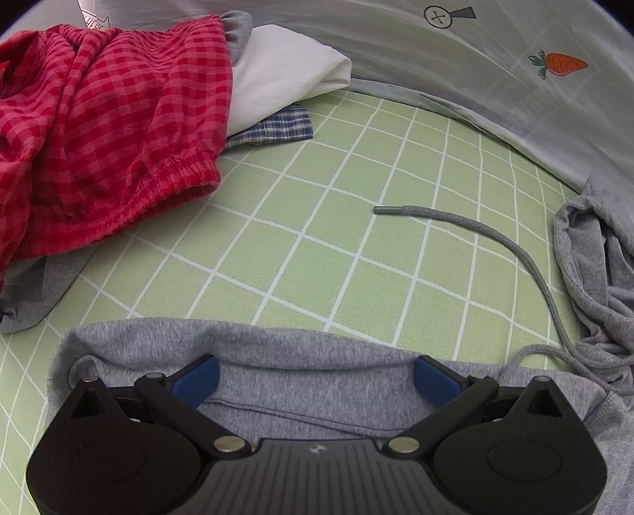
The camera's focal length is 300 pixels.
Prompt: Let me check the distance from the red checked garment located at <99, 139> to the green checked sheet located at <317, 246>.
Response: Roughly 0.169 m.

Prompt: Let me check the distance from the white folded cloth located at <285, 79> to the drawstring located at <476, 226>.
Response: Roughly 0.203 m.

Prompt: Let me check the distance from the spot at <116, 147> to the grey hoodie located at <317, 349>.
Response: Roughly 0.185 m.

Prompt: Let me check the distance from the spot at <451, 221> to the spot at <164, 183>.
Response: Roughly 0.199 m.

